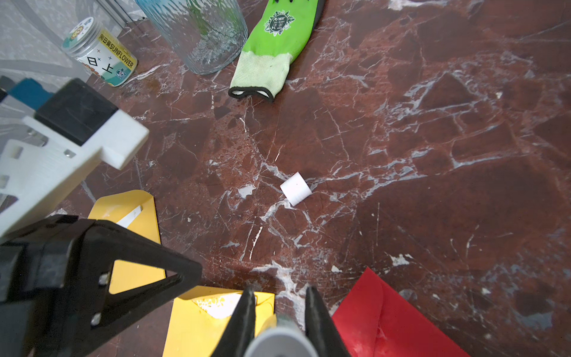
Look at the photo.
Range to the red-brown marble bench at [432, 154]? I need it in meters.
Approximately 0.180 meters
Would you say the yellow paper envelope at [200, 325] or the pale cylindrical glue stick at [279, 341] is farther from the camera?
The yellow paper envelope
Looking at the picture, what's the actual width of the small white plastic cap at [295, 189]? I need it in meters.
Approximately 0.022 meters
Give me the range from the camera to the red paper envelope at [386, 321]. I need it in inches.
Approximately 5.7 inches
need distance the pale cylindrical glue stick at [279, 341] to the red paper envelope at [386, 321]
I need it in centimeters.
Approximately 12.1 centimeters
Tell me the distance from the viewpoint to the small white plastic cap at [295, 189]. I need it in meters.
Approximately 0.186 meters
